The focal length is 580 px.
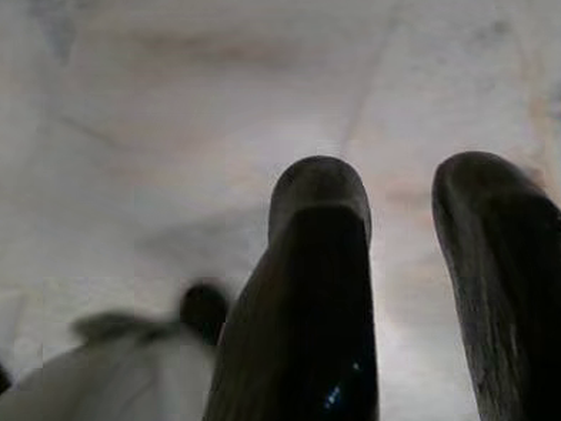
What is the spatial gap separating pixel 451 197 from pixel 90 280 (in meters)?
0.600

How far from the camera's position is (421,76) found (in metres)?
0.631

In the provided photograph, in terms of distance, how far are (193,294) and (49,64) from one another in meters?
0.291

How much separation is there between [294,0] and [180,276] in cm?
32.5

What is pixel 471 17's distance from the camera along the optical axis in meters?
0.628

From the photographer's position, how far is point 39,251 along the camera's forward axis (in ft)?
2.081

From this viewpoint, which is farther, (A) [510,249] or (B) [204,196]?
(B) [204,196]

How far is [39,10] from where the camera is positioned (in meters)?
0.619

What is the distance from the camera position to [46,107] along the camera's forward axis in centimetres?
62.6

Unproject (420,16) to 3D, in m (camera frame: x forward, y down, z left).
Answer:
(0.626, -0.218, -0.157)

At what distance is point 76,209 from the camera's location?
0.632m

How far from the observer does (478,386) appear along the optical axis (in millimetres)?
78

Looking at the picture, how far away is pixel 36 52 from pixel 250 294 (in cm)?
63.6

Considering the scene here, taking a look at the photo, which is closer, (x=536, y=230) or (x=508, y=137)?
(x=536, y=230)

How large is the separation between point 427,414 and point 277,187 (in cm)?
61.5

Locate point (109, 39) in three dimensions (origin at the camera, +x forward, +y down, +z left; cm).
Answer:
(62.4, -18.6, 18.5)

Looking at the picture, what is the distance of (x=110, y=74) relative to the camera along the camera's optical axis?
626 millimetres

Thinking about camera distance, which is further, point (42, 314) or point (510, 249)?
point (42, 314)

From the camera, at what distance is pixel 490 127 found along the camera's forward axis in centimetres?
63.8

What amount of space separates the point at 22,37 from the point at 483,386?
25.88 inches

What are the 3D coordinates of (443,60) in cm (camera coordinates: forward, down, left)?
(63.1, -16.9, -18.4)
